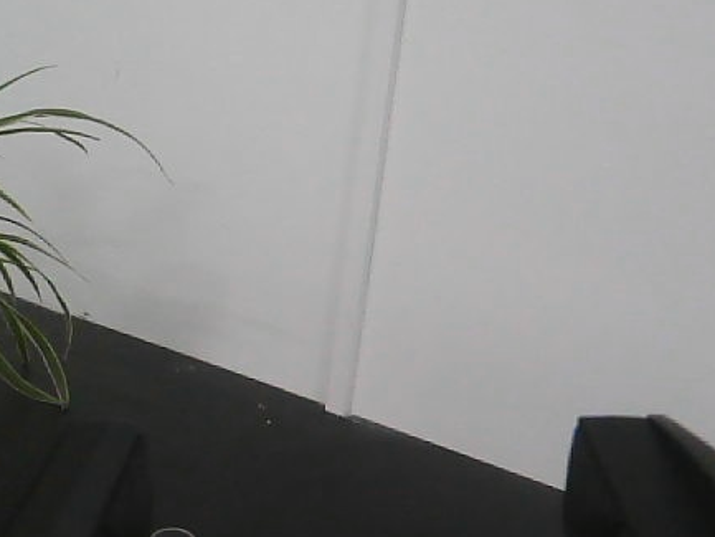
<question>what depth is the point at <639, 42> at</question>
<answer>712 millimeters</answer>
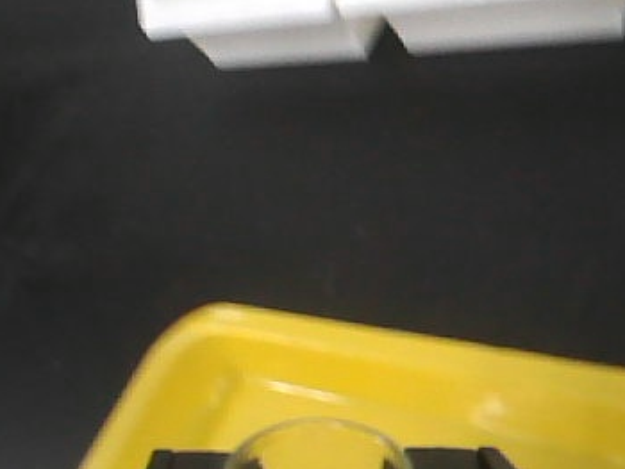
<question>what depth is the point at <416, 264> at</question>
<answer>419 millimeters</answer>
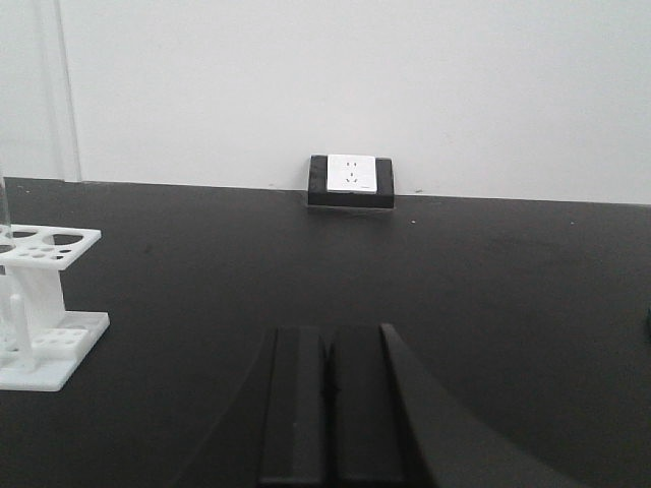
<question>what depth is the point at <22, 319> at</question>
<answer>379 millimeters</answer>
